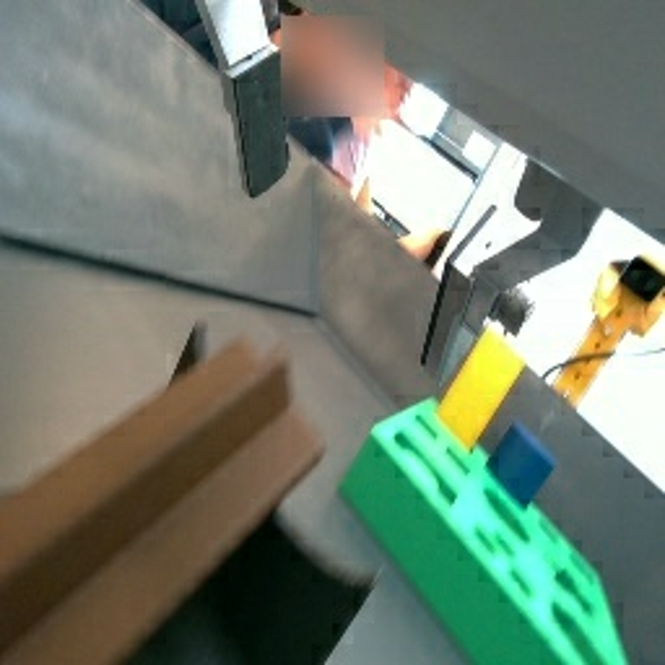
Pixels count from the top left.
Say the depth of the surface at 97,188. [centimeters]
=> Maybe 33.7 cm.
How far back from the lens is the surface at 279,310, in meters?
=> 0.550 m.
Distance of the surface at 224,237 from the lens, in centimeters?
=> That's 46.9 cm.
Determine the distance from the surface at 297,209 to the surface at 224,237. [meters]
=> Estimated: 0.182 m.
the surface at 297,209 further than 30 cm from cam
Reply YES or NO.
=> YES
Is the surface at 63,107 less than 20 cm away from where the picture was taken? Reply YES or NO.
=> NO
